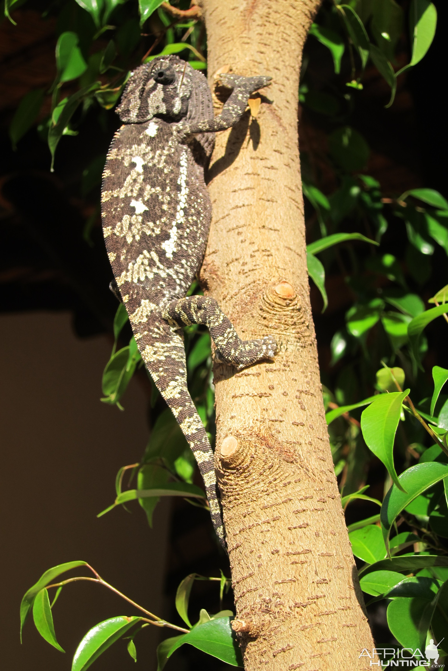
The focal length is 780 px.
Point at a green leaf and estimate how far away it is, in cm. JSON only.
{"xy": [157, 492], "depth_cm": 36.1}
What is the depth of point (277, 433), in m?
0.288
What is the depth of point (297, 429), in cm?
29.0
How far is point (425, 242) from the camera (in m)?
0.467
